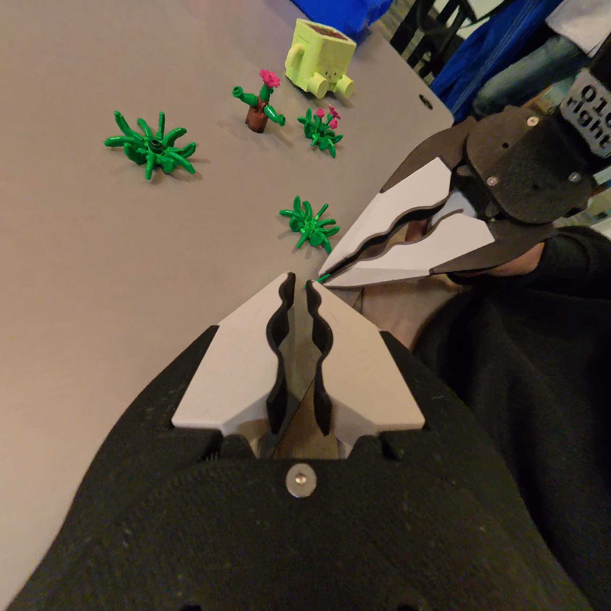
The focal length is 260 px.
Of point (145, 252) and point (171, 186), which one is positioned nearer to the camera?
point (145, 252)

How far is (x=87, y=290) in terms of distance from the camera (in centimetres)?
11.5

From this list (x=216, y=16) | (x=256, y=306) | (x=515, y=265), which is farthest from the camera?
(x=216, y=16)

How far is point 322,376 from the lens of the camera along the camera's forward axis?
7.7 centimetres

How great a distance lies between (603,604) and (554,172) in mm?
204

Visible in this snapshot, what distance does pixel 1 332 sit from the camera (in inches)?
3.80

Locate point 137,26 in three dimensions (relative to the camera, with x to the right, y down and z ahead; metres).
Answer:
(-0.123, -0.205, 0.188)

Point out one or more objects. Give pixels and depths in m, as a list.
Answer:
- bright green leafy rosette [310,225]: 0.191 m
- tabletop [99,264]: 0.120 m

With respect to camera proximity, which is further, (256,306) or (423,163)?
(423,163)

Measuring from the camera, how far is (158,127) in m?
0.16

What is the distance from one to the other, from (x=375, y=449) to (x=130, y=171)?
180 millimetres

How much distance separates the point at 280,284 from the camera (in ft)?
0.41

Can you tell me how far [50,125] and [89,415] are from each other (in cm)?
14.9

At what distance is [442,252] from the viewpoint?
0.15m

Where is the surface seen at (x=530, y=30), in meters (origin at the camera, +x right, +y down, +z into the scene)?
(1.078, -1.315, 1.226)

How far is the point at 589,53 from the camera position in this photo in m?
1.10

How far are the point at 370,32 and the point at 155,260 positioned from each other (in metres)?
0.58

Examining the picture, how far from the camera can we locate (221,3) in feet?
0.83
